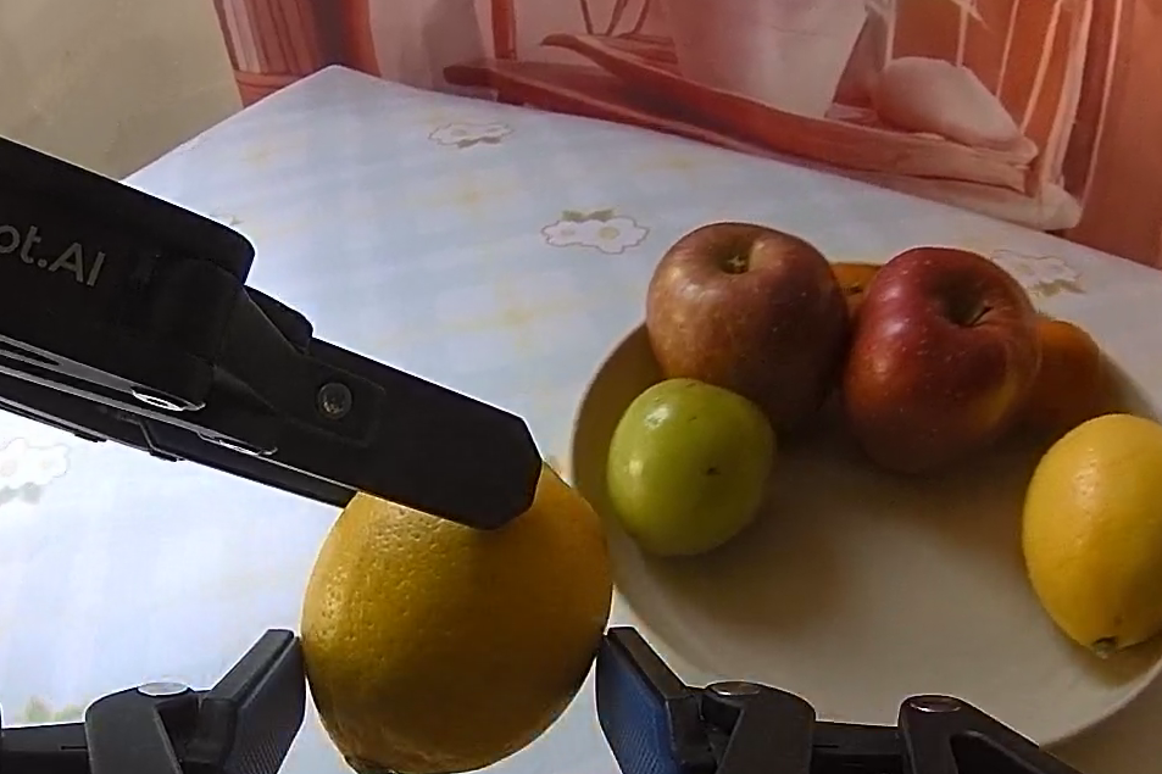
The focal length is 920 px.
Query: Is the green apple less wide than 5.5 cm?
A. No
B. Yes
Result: B
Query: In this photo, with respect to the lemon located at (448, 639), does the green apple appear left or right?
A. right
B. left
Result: A
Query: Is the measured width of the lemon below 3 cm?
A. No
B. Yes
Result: A
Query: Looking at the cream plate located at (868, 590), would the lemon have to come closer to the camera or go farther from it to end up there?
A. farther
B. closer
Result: A
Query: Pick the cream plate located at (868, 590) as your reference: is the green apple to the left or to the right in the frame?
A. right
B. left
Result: B
